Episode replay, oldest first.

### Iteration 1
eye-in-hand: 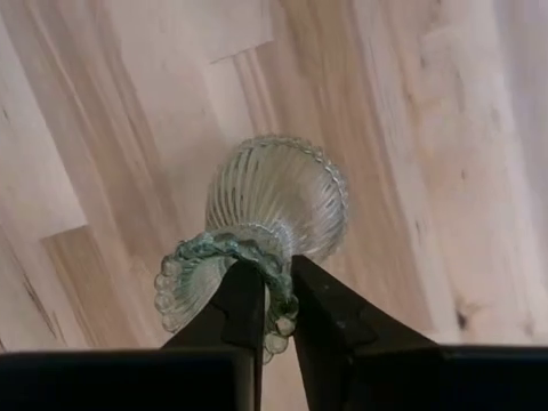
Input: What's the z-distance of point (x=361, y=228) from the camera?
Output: 19.5 centimetres

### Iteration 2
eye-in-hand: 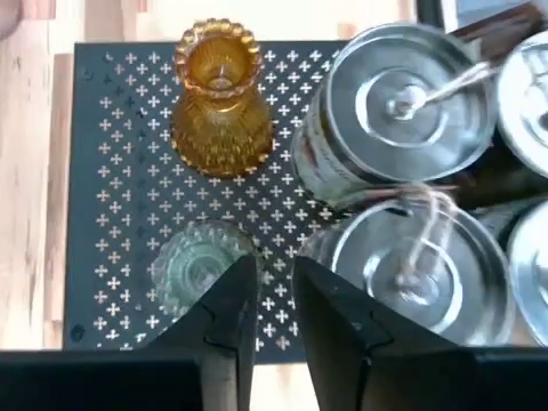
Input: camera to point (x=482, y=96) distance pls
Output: 17.0 centimetres
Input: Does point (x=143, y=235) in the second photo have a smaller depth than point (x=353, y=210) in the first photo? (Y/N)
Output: N
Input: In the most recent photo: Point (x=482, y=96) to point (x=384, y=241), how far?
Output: 7.9 centimetres

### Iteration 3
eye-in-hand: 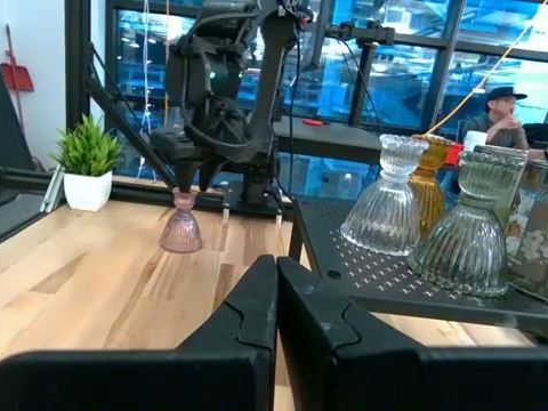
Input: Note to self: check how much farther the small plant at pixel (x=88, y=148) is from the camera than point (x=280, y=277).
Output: 54.8 centimetres
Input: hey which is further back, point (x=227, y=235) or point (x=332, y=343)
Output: point (x=227, y=235)
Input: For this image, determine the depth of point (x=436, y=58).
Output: 293.9 centimetres
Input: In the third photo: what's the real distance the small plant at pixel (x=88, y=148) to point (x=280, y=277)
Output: 65.2 centimetres
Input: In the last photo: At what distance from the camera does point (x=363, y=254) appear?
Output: 30.2 centimetres
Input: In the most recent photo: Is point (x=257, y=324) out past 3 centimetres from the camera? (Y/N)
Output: Y
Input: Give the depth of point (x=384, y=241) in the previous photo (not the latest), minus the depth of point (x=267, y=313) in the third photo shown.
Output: 9.1 centimetres
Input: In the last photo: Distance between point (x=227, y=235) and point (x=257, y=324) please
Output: 58.6 centimetres
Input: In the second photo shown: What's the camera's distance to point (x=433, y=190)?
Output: 15.3 centimetres
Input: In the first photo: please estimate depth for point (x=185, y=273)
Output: 10.3 centimetres
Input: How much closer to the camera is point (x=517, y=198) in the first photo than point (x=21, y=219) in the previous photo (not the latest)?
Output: 15.9 centimetres
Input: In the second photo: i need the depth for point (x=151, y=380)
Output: 3.4 centimetres
